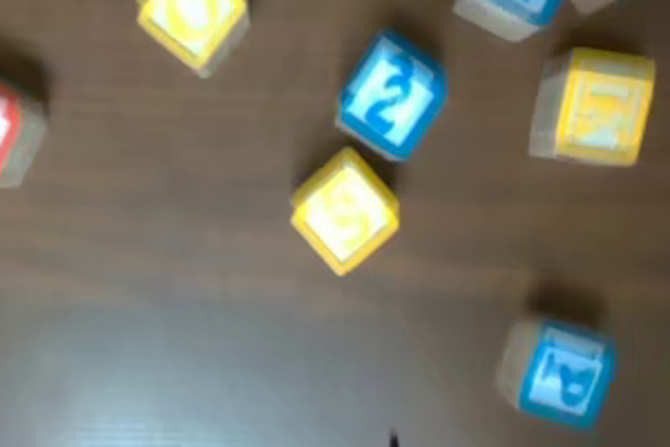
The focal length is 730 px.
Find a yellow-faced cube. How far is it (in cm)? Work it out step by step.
Pixel: (345, 202)
Opposite edges: (313, 175), (376, 247)
Apparent size = sqrt((376 - 313)**2 + (247 - 175)**2) = 96 px
Real size ~ 3.6 cm
Distance = focal length * real size / apparent size = 730 * 3.6 / 96 = 27.4 cm
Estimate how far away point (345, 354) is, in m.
0.308
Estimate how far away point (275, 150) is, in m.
0.296
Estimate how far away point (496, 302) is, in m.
0.301
